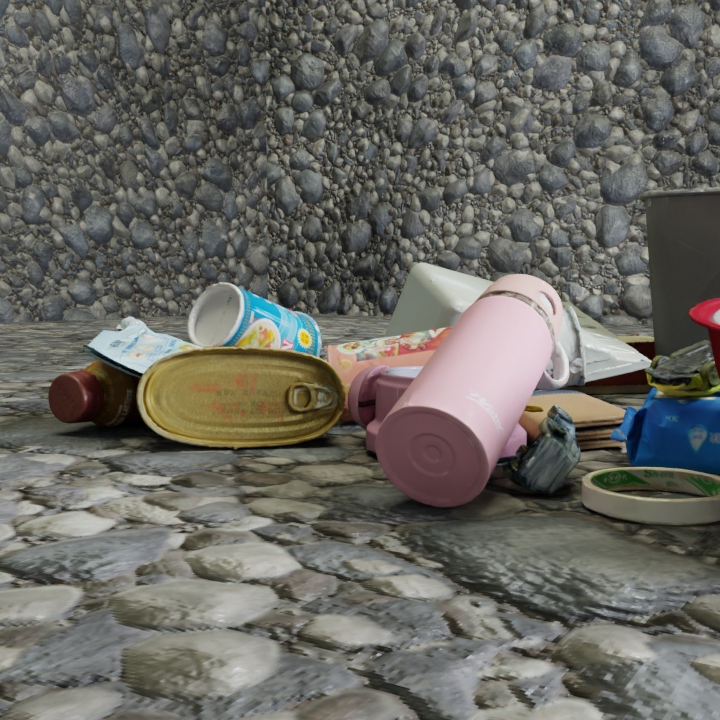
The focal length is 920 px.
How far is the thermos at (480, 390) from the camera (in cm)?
56.8
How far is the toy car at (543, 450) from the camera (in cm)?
56.4
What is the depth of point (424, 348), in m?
0.756
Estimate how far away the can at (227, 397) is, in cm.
68.7
